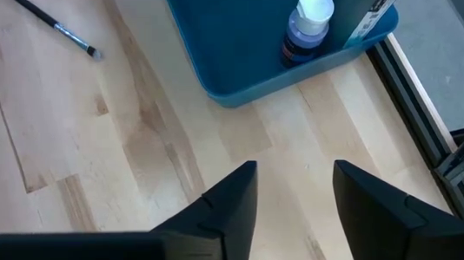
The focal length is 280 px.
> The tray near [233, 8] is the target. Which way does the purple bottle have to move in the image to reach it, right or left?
left
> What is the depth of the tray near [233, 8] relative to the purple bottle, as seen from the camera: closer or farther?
farther
